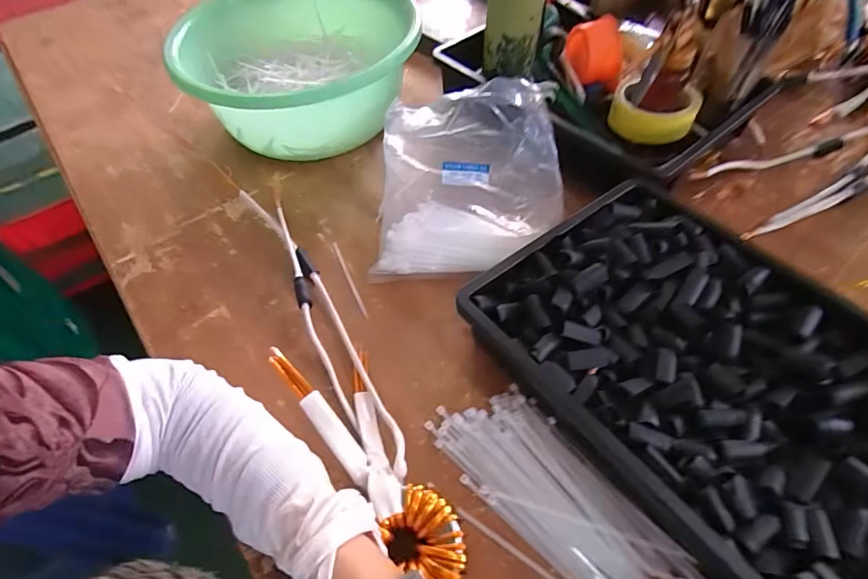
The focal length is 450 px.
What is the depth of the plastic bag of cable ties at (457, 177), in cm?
50.7
